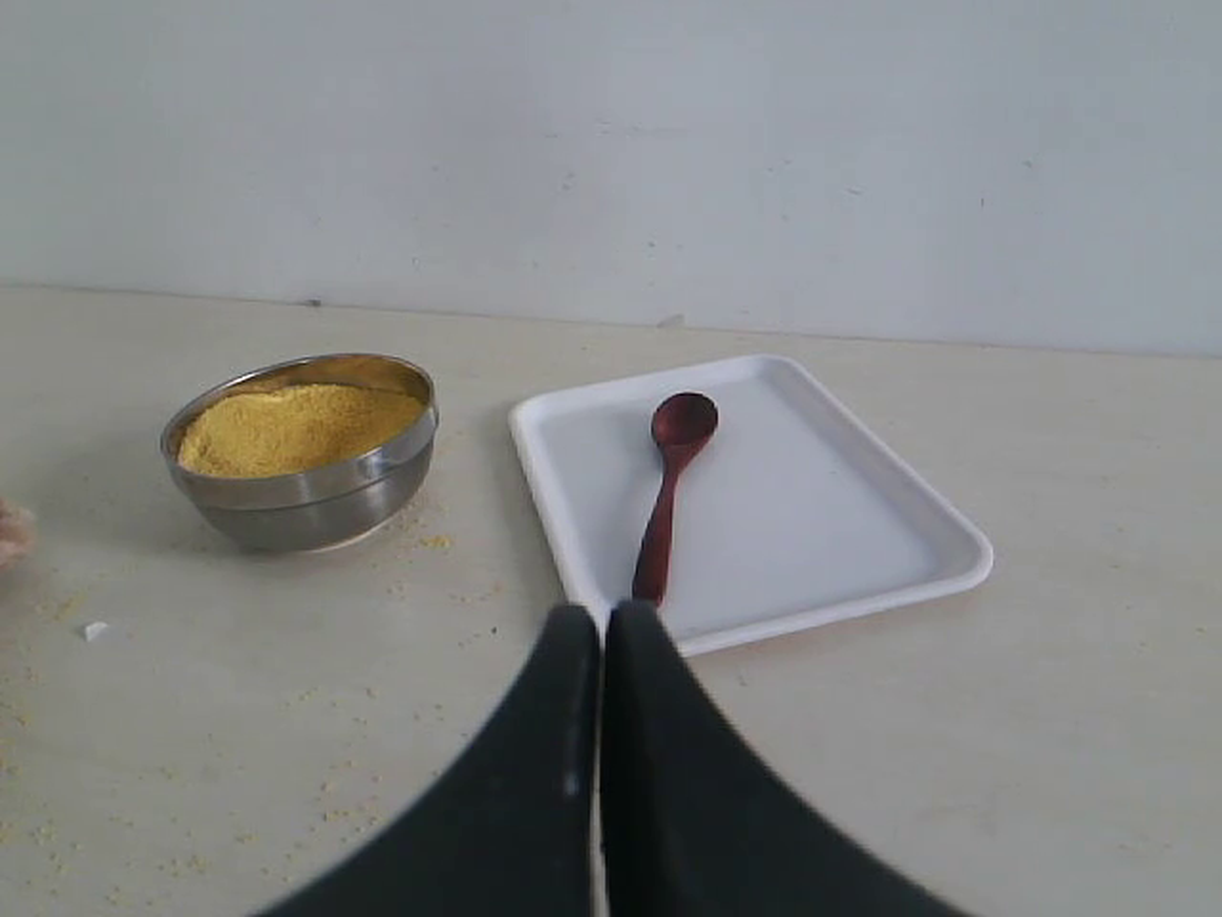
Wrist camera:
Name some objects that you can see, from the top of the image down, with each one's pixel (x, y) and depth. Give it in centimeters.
1. dark red spoon: [682, 425], 55.9 cm
2. metal bowl: [329, 507], 45.9 cm
3. white rectangular tray: [795, 514], 49.1 cm

